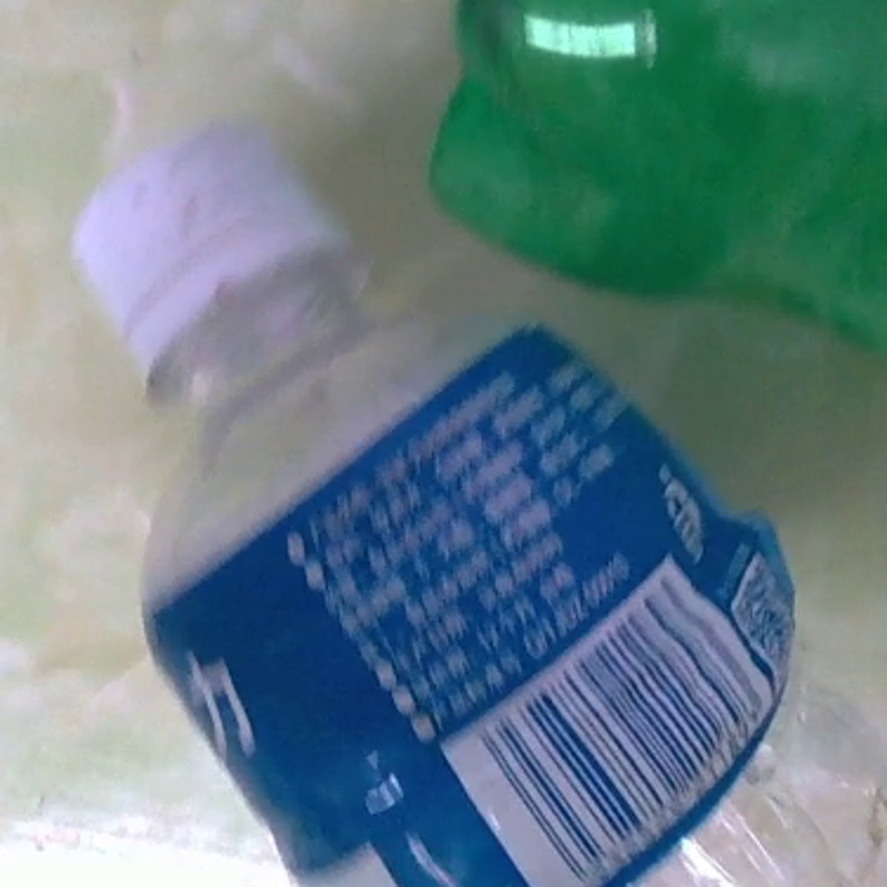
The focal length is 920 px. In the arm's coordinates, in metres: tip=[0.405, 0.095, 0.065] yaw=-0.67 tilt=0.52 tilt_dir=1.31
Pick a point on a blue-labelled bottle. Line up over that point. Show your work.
Blue-labelled bottle: at (456, 671)
Where the gripper would land: (443, 772)
Error right in the image ≈ 0.004 m
Error up in the image ≈ 0.014 m
Image right, in the arm's axes = (cos(yaw), sin(yaw)) = (cos(-0.67), sin(-0.67)) = (0.784, -0.621)
Image up, in the arm's axes = (-sin(yaw), cos(yaw)) = (0.621, 0.784)
Move = error right × image right + error up × image up = 0.004 × (0.784, -0.621) + 0.014 × (0.621, 0.784) = (0.012, 0.008) m
Goal = tip + move = (0.405, 0.095) + (0.012, 0.008) = (0.417, 0.103) m
Length of the move = √(0.012² + 0.008²) = 0.014 m
Lined up before moving (within 0.02 m)? 0.014 < 0.02, so yes
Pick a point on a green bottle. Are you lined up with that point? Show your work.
Green bottle: at (845, 107)
Where the gripper would land: (443, 772)
Error right in the image ≈ 0.038 m
Error up in the image ≈ 0.060 m
Image right, in the arm's axes = (cos(yaw), sin(yaw)) = (cos(-0.67), sin(-0.67)) = (0.784, -0.621)
Image up, in the arm's axes = (-sin(yaw), cos(yaw)) = (0.621, 0.784)
Move = error right × image right + error up × image up = 0.038 × (0.784, -0.621) + 0.060 × (0.621, 0.784) = (0.067, 0.023) m
Goal = tip + move = (0.405, 0.095) + (0.067, 0.023) = (0.472, 0.118) m
Length of the move = √(0.067² + 0.023²) = 0.071 m
Lined up (within 0.02 m)? 0.071 ≥ 0.02, so no
